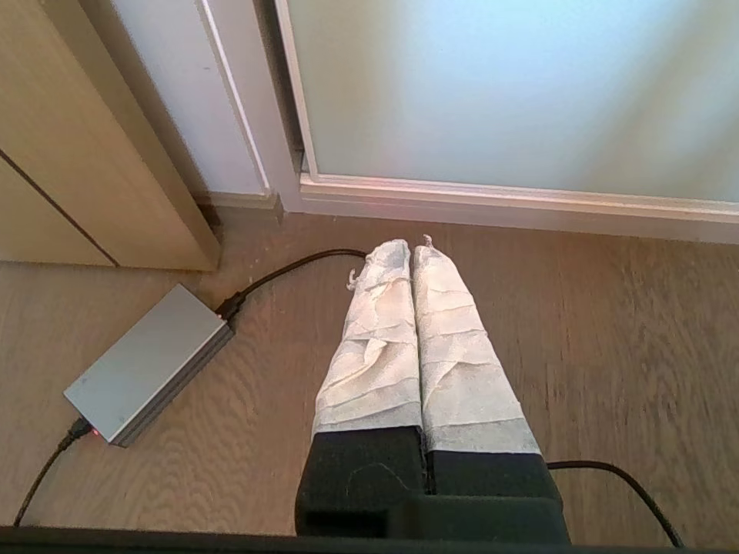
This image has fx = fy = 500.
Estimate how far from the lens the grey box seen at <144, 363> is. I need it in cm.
68.2 cm.
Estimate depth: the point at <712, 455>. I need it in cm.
67.9 cm.
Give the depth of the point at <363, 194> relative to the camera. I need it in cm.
79.6 cm.
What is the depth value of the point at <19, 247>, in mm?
728 mm.
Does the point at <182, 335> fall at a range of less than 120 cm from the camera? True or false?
True.
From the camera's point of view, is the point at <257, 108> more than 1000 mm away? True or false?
False.
